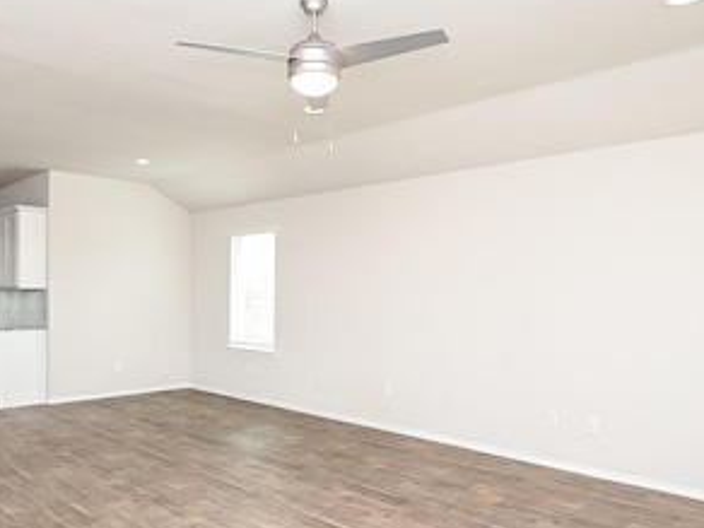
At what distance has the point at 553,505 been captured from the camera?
425cm

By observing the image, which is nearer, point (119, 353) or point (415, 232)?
point (415, 232)

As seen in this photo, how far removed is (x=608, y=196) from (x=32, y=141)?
4937 millimetres

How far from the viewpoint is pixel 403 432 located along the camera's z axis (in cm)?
619

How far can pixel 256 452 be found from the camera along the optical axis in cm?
537

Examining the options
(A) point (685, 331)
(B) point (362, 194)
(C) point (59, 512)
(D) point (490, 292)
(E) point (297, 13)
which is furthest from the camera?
(B) point (362, 194)

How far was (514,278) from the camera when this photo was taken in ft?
18.0

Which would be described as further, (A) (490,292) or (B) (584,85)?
(A) (490,292)

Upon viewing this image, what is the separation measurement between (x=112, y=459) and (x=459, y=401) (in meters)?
3.01

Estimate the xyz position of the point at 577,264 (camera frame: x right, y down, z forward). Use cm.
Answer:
(171, 1, 513)

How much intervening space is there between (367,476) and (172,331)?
4539mm

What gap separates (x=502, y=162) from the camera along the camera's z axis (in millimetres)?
5553

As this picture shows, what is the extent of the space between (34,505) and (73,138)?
3266mm

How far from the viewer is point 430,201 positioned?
6.11 metres

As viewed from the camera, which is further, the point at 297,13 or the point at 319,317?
the point at 319,317

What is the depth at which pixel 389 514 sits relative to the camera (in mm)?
3964

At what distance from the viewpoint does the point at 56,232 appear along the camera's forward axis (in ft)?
24.0

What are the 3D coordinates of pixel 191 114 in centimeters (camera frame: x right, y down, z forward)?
(-125, -114, 490)

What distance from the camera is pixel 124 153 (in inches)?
250

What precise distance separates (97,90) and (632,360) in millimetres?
4225

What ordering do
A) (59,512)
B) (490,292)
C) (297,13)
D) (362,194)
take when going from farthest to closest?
1. (362,194)
2. (490,292)
3. (59,512)
4. (297,13)

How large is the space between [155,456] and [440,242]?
3.13m

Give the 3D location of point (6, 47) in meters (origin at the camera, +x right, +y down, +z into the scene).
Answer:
(-1.92, -1.19, 3.46)
